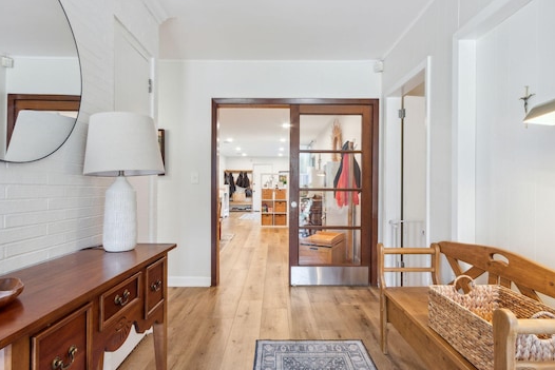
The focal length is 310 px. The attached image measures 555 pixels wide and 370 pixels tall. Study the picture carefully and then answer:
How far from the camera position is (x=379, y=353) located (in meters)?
2.03

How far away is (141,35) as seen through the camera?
2224 millimetres

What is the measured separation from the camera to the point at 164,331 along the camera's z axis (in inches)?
59.9

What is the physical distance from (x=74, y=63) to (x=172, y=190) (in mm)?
2058

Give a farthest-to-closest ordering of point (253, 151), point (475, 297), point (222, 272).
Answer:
point (253, 151)
point (222, 272)
point (475, 297)

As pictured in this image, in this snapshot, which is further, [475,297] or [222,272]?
[222,272]

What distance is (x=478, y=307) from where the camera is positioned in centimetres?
146

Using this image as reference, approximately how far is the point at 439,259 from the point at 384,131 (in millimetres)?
1691

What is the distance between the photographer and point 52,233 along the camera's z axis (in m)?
1.35

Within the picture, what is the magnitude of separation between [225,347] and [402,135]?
260cm

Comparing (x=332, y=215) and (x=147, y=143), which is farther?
(x=332, y=215)

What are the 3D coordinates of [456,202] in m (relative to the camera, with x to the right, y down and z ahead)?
(1.10, 0.11, 1.92)

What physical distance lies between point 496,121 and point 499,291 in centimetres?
92

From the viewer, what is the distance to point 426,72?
2348 mm

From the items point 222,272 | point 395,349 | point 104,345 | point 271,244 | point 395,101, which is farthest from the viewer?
point 271,244

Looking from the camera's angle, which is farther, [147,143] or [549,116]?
[147,143]

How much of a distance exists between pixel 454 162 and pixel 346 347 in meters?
1.41

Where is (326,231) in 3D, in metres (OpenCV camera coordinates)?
(0.55, 0.52, 3.48)

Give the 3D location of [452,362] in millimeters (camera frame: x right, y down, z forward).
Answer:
(698, 710, 1234)

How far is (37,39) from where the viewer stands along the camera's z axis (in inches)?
49.0

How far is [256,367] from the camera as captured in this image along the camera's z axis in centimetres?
187

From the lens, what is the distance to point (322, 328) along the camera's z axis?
2.40 meters

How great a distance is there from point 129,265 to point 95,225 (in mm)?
619
